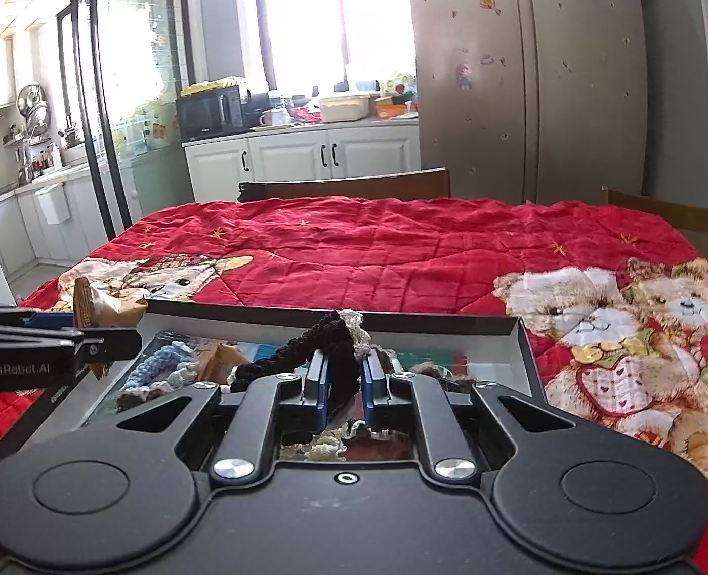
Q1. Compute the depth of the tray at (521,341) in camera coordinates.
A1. Approximately 9.1 in.

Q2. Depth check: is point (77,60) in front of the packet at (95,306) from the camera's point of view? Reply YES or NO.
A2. NO

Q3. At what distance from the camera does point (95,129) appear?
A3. Somewhere near 55.9 in.

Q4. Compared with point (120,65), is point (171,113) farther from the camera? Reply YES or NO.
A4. YES

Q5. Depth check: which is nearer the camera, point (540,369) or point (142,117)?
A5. I'd say point (540,369).

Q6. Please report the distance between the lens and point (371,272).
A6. About 15.4 in.

